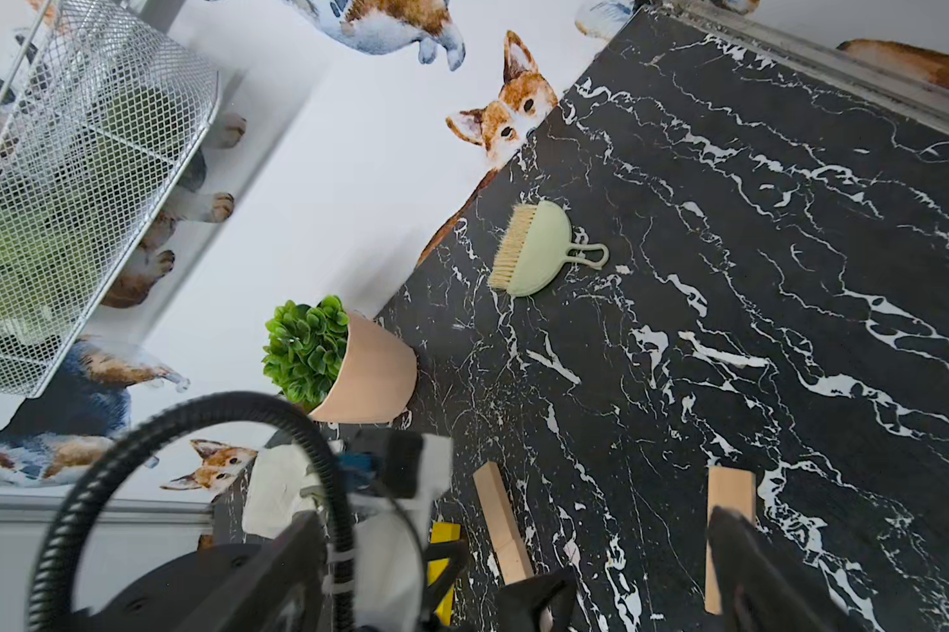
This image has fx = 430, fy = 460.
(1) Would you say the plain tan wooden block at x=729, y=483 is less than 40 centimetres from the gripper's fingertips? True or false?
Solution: True.
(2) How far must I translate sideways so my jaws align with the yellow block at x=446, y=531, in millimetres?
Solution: Left by 82 millimetres.
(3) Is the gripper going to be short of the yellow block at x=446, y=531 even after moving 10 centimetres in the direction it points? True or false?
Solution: True.
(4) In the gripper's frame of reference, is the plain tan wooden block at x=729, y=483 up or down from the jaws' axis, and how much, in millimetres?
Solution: Down by 172 millimetres.
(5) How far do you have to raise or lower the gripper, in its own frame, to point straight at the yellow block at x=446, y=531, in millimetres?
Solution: Down by 337 millimetres.
